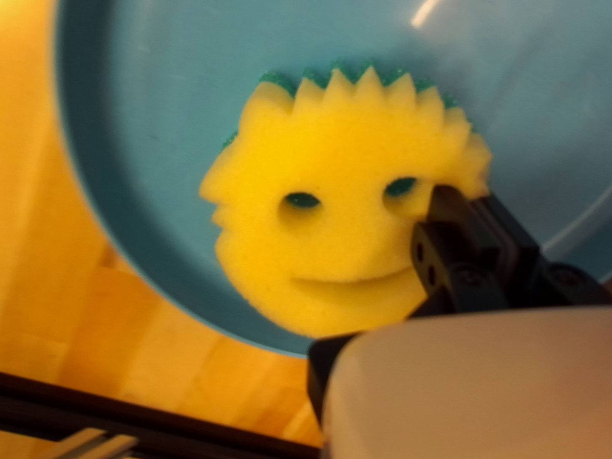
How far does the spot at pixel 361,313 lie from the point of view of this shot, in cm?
17.4
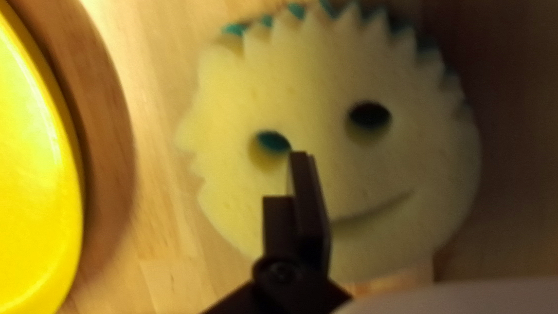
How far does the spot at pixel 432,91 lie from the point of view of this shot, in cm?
16.2
